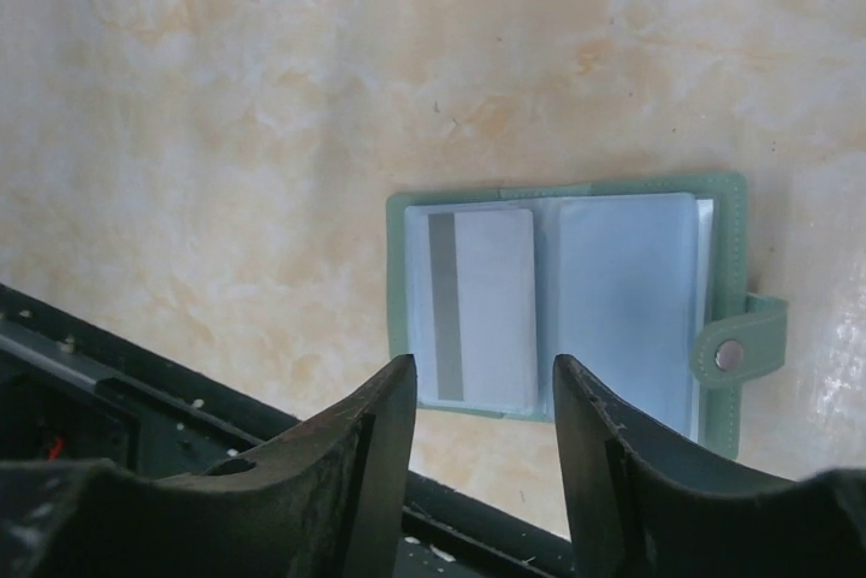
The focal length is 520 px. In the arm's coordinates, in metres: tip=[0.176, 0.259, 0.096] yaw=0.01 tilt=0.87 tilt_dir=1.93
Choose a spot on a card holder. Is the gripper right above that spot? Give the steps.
Card holder: at (736, 354)
Spot straight below the gripper: (555, 329)
Error right in the image ~ 0.069 m
Error up in the image ~ -0.001 m
Image right, in the arm's axes = (cos(yaw), sin(yaw)) = (cos(0.01), sin(0.01)) = (1.000, 0.010)
Image up, in the arm's axes = (-sin(yaw), cos(yaw)) = (-0.010, 1.000)
Move = error right * image right + error up * image up = 0.069 * (1.000, 0.010) + (-0.001) * (-0.010, 1.000) = (0.069, 0.000) m
New position = tip + move = (0.176, 0.259) + (0.069, 0.000) = (0.245, 0.259) m
Distance to move = sqrt(0.069**2 + 0.000**2) = 0.069 m
Lined up (within 0.02 m)? 0.069 >= 0.02, so no
